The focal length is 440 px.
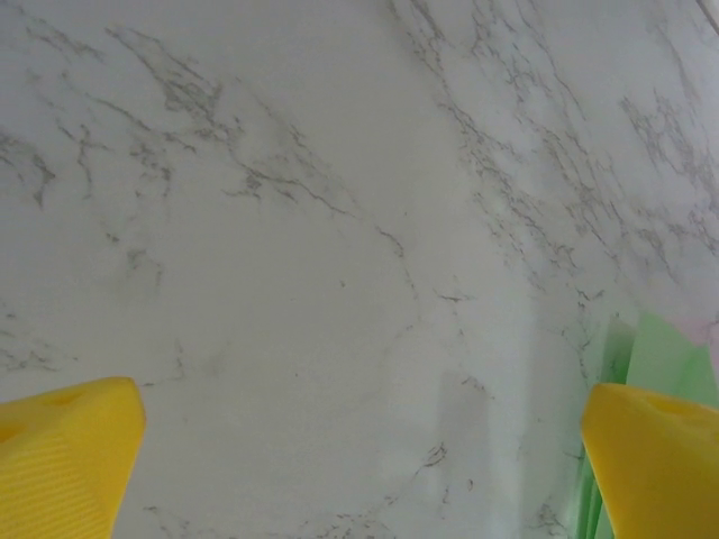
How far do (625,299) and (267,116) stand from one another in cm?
25.4

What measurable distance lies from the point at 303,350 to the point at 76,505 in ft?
0.316

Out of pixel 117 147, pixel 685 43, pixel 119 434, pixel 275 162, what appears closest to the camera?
pixel 119 434

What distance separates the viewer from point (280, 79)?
17.0cm

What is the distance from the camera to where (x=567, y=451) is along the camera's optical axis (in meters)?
0.244

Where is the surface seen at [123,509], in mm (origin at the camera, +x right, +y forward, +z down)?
(-71, 131, 73)

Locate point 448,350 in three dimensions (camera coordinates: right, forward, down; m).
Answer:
(0.042, 0.203, 0.039)

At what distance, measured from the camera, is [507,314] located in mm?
226

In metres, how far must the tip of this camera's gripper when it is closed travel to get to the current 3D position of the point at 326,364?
0.077

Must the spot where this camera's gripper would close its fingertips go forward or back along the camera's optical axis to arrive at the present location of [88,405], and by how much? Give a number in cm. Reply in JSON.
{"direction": "back", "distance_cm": 1.8}

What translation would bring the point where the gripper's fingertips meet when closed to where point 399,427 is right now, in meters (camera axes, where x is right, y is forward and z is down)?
(0.017, 0.091, 0.038)

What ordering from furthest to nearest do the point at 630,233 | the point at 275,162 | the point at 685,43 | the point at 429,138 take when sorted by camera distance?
the point at 685,43
the point at 630,233
the point at 429,138
the point at 275,162

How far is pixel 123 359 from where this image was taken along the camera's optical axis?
0.441ft

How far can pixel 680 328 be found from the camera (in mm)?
325

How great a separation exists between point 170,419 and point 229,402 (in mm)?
19

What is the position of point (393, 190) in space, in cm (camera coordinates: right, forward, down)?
(1.6, 19.4, -3.4)

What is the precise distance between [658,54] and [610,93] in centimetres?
9.0

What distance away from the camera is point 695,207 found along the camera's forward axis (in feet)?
1.163

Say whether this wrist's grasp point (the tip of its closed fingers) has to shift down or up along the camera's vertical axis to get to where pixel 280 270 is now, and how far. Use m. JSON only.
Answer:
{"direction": "up", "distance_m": 0.029}

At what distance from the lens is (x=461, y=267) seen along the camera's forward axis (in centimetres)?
21.2

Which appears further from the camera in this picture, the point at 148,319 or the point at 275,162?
the point at 275,162

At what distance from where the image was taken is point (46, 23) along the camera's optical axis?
0.131 metres

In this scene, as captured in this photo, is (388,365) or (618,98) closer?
(388,365)

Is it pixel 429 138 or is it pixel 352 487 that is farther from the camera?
pixel 429 138

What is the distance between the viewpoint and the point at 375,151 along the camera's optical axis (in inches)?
7.50

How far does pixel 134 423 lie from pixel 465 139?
7.48 inches

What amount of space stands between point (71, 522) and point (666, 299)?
1.202ft
